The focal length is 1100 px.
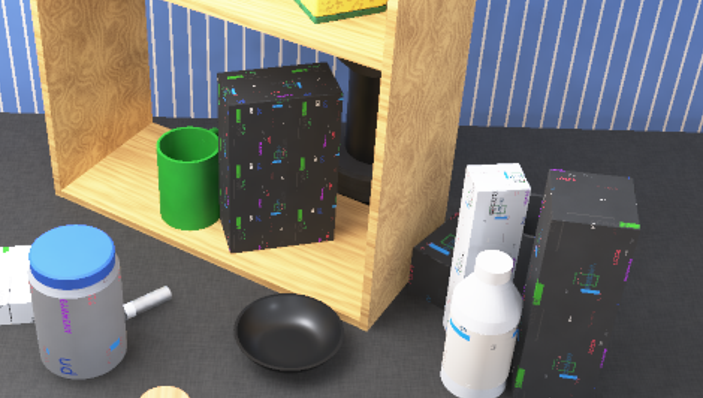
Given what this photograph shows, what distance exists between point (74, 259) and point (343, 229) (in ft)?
1.071

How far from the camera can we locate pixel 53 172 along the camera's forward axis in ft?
3.799

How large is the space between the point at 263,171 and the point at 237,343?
0.565ft

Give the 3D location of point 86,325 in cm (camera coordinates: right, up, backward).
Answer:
(-22.6, -10.8, -92.0)

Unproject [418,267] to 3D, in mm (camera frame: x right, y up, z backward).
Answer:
(64, -66, -1062)

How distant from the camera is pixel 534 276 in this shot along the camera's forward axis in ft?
3.021

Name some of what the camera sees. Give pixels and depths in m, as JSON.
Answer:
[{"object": "box", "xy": [573, 288], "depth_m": 0.894}, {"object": "bowl", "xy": [289, 332], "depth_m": 1.023}, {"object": "battery", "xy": [147, 302], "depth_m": 1.032}, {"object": "bottle", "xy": [482, 329], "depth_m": 0.924}]

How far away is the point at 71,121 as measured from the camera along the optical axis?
3.749ft

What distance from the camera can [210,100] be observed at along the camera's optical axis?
148.1cm

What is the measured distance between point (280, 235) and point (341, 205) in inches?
3.91

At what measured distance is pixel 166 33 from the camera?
141.6 centimetres

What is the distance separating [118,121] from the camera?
122.1 cm

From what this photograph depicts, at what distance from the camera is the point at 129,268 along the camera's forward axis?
3.566 feet

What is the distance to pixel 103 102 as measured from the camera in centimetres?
118.3
